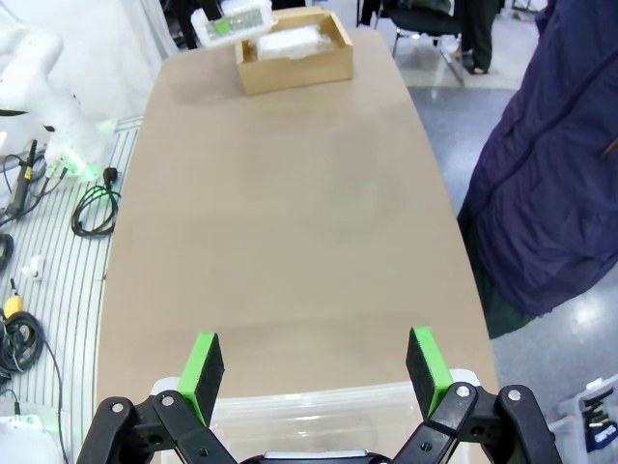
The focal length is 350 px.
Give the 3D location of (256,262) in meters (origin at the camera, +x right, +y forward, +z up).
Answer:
(-0.081, 0.531, -0.036)

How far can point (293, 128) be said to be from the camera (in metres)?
0.661

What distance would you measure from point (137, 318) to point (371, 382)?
1.194 ft

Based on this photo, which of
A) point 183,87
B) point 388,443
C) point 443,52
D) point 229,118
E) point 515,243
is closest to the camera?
point 388,443

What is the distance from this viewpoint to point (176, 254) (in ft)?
1.792

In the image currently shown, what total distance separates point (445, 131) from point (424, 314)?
168.6cm

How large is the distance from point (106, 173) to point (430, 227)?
768 mm

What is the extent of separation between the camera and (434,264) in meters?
0.510

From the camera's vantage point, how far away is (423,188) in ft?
1.886

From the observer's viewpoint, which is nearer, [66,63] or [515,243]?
[515,243]

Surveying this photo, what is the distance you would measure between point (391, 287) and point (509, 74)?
254.0 centimetres

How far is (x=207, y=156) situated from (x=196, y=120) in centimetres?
11.7

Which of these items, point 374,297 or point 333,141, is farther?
point 333,141

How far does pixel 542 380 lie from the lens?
3.940 ft

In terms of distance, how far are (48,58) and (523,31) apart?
3.709 metres

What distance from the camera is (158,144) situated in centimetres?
67.4

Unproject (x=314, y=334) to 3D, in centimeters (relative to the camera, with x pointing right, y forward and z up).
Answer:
(0.6, 47.3, -13.2)

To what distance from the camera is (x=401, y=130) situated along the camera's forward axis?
0.642 m

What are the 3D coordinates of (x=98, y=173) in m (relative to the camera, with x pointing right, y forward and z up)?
(-0.577, 0.828, 0.178)

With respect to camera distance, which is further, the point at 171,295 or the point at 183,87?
the point at 183,87

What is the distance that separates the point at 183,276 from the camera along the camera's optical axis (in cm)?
52.7

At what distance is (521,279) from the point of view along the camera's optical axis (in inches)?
21.32

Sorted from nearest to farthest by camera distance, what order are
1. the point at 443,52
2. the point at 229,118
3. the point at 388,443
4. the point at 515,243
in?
the point at 388,443
the point at 515,243
the point at 229,118
the point at 443,52
